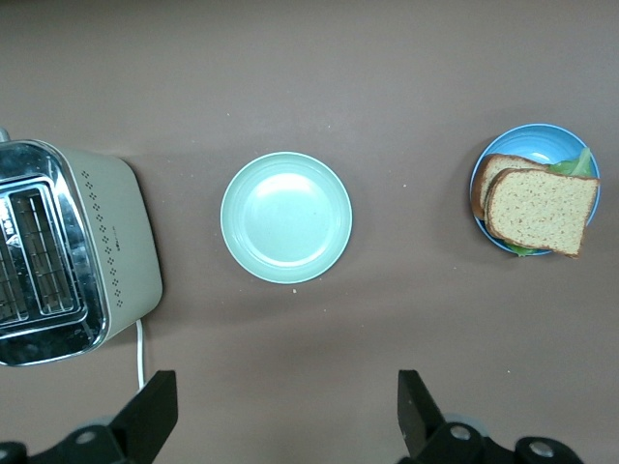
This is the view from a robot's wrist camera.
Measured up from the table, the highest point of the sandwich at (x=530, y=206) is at 7.1 cm.
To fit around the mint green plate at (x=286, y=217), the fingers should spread 19.7 cm.
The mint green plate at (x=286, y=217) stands 1.9 cm high.
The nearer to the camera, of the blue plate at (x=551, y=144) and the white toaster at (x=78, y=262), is the white toaster.
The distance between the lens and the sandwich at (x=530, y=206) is 52.3 cm.
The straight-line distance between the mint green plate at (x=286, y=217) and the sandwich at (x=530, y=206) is 35.1 cm.
